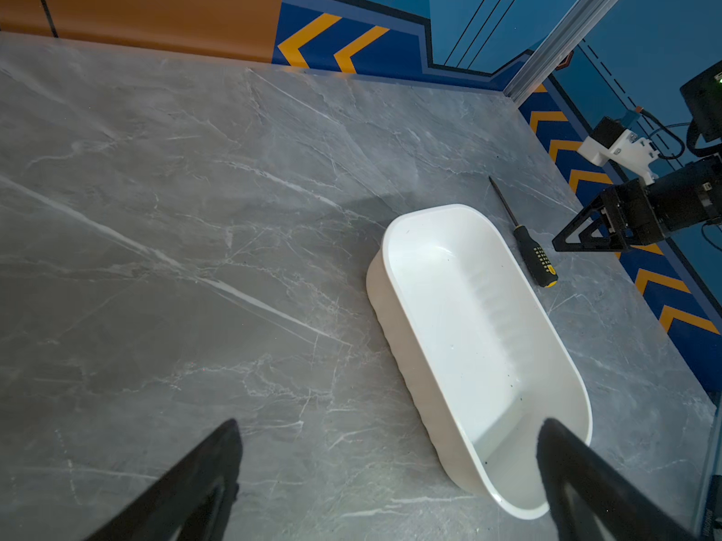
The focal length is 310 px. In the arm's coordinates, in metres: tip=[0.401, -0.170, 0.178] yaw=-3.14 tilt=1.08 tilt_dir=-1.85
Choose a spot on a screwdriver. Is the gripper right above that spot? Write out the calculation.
Screwdriver: pixel (537, 263)
Going straight down, the gripper lands at: (286, 453)
Offset right in the image ≈ 0.313 m
Offset up in the image ≈ 0.226 m
Image right, in the arm's axes = (cos(yaw), sin(yaw)) = (cos(-3.14), sin(-3.14)) = (-1.000, -0.002)
Image up, in the arm's axes = (-sin(yaw), cos(yaw)) = (0.002, -1.000)
Move = offset right × image right + offset up × image up = 0.313 × (-1.000, -0.002) + 0.226 × (0.002, -1.000) = (-0.313, -0.227) m
Target = tip + move = (0.401, -0.170) + (-0.313, -0.227) = (0.088, -0.397) m
Length of the move = √((-0.313)² + (-0.227)²) = 0.387 m
Lined up (within 0.02 m)? 0.387 ≥ 0.02, so no
